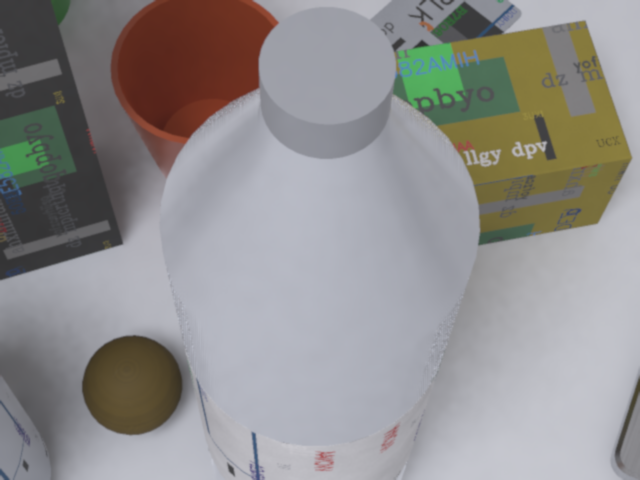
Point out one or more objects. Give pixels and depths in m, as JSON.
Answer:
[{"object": "cup", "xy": [186, 67], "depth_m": 0.604}]

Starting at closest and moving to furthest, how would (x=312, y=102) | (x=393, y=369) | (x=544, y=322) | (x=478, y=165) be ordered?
(x=312, y=102)
(x=393, y=369)
(x=478, y=165)
(x=544, y=322)

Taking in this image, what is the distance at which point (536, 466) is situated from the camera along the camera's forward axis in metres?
0.559

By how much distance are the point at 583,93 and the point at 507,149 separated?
4.5cm

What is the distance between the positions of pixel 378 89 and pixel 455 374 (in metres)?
0.318

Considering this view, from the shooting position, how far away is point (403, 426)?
0.424 metres

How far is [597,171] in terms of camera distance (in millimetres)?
551

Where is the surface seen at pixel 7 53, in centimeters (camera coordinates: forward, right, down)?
(43.5, -10.7, -6.4)

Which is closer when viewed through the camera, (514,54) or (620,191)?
(514,54)

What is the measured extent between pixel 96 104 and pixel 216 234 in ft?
1.070

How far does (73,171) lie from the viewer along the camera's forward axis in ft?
1.710

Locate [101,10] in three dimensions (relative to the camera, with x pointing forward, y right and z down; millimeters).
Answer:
(651, -112, -117)

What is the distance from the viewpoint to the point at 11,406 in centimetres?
47.5

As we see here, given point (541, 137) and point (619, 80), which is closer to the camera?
point (541, 137)

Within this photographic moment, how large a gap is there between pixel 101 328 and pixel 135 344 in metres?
0.049

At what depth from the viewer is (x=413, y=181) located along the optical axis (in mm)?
312

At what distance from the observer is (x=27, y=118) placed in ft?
1.558

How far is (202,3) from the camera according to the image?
1.874 ft
